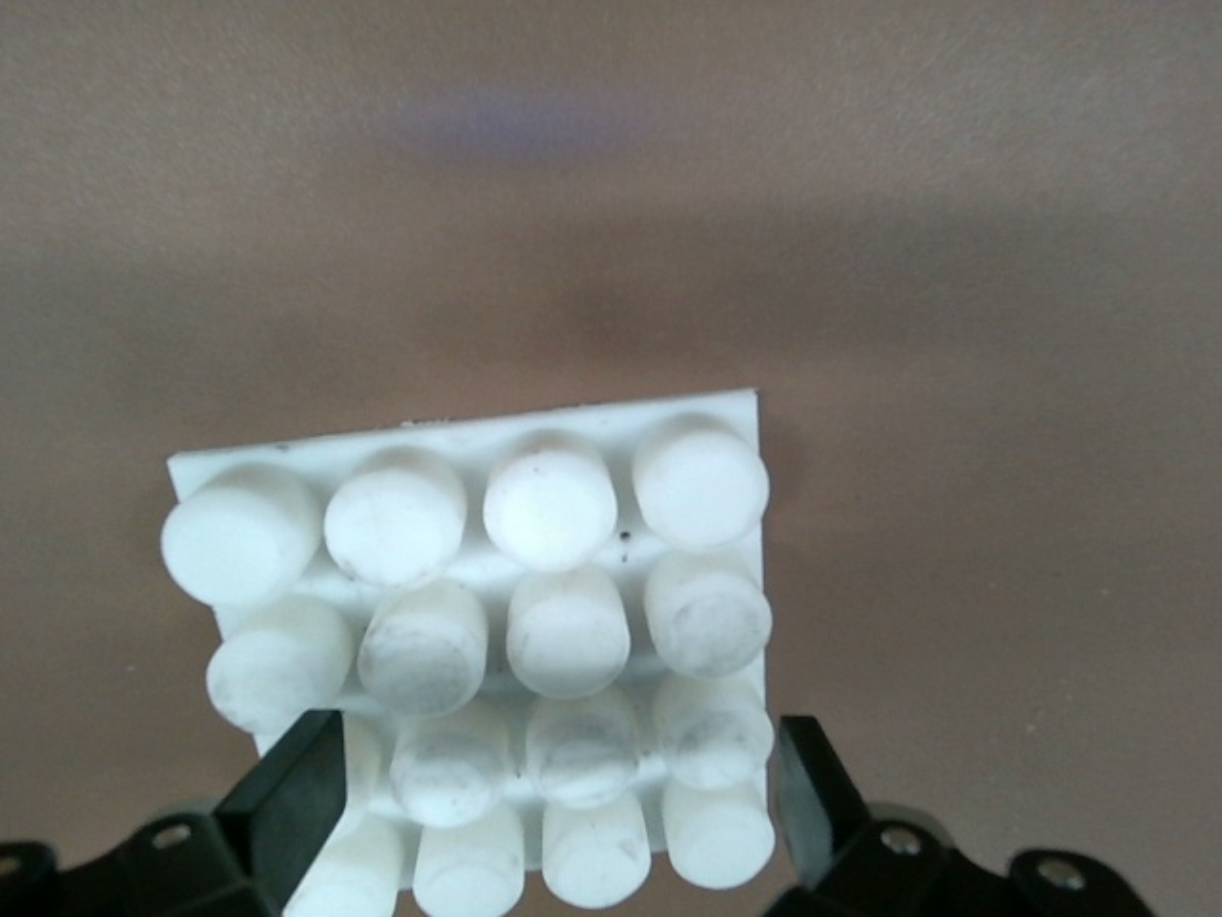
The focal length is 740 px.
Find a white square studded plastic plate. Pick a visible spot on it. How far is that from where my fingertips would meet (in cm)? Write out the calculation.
Where the fingertips would meet: at (567, 730), depth ≈ 16.4 cm
White square studded plastic plate: at (524, 602), depth ≈ 16.4 cm
Forward = object depth - fingertip depth = 16.4 - 16.4 = 0.0 cm
Right of the fingertips ≈ -1.0 cm
Down from the fingertips ≈ -2.8 cm
Total distance = √(forward² + right² + down²) = √(0.0² + (-1.0)² + (-2.8)²) = 3.0 cm
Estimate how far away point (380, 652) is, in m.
0.157
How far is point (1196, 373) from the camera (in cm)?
17.6
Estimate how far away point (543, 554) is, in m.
0.154
